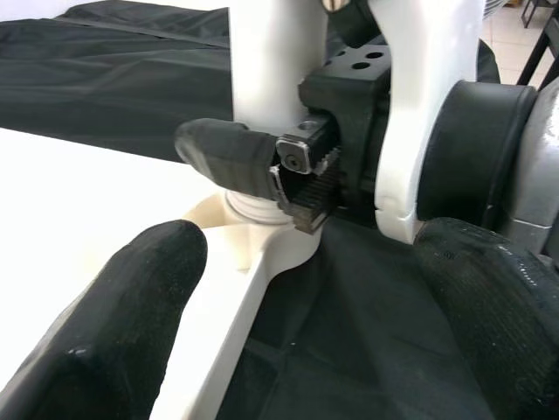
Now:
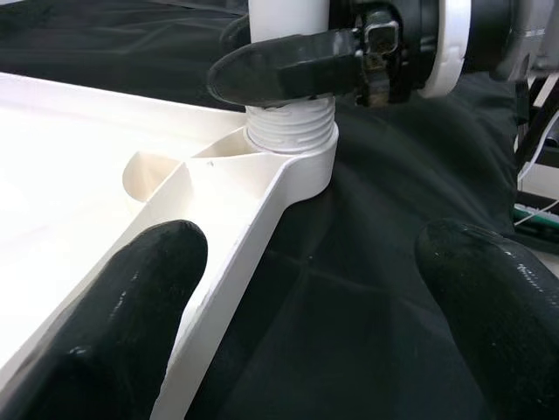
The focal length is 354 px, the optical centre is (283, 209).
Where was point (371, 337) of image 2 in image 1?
out of view
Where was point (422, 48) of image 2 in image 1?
moved
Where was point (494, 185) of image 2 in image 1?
hidden
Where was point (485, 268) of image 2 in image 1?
on the gripper
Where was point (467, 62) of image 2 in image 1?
moved
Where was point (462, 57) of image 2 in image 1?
moved
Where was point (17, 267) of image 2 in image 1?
out of view
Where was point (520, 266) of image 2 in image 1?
on the gripper
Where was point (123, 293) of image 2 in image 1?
on the gripper
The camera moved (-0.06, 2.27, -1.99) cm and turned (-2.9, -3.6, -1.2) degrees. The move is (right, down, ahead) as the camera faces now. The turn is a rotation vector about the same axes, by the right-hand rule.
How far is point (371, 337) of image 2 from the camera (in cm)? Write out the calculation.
Same point in image 1: out of view, so can't triangulate
Estimated depth ~ 12.9 cm
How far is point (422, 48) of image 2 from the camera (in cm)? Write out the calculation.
Same point in image 1: it moved, so can't triangulate
Estimated depth ~ 11.8 cm
